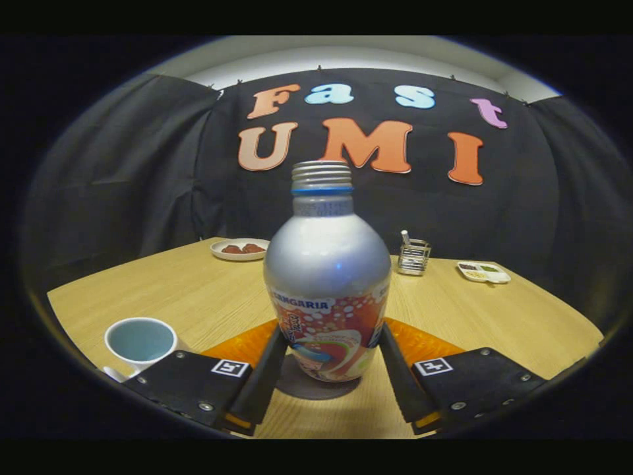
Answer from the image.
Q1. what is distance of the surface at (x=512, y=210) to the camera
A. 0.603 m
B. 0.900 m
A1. A

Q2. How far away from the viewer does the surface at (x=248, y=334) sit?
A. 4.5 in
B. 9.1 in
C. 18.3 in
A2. A

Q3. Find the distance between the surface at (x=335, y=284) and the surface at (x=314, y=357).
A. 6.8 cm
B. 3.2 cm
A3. A

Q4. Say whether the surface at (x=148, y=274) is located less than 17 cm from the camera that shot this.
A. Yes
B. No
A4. B

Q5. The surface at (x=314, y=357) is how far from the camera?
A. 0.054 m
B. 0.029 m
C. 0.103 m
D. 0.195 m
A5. C

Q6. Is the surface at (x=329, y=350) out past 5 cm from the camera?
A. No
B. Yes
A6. B

